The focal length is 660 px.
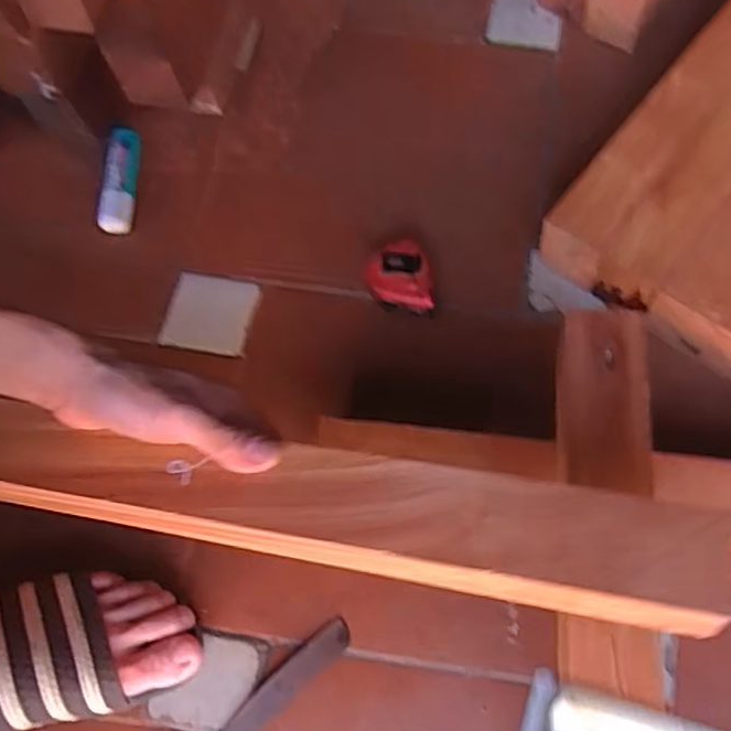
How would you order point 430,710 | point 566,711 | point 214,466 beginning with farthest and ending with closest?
point 430,710 > point 214,466 > point 566,711

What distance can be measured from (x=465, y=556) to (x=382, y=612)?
183mm

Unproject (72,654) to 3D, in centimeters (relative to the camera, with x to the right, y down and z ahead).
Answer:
(-19.5, 19.8, 44.7)

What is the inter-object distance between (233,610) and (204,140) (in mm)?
442

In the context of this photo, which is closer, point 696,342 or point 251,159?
point 696,342

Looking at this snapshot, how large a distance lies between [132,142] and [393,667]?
20.80 inches

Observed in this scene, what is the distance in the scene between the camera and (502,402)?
0.552 m

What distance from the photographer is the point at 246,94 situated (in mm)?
728

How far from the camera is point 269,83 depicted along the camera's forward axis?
73.8cm

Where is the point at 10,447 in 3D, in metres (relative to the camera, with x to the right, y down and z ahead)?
(-0.213, 0.058, 0.444)

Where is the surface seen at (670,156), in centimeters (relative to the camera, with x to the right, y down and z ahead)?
(26.1, -16.9, 57.6)

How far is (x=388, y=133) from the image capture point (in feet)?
2.341

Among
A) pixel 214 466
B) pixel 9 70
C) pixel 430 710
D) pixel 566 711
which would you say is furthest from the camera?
pixel 9 70

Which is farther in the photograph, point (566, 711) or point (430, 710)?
point (430, 710)

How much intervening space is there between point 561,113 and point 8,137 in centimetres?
51.3

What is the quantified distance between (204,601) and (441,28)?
60.6 centimetres

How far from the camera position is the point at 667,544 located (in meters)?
0.296

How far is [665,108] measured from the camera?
0.603 meters

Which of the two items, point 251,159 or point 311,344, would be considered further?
point 251,159

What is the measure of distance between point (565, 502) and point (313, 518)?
13.6 cm

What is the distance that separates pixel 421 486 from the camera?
0.350 metres

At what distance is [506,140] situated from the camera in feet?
2.261

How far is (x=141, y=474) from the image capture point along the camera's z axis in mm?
406
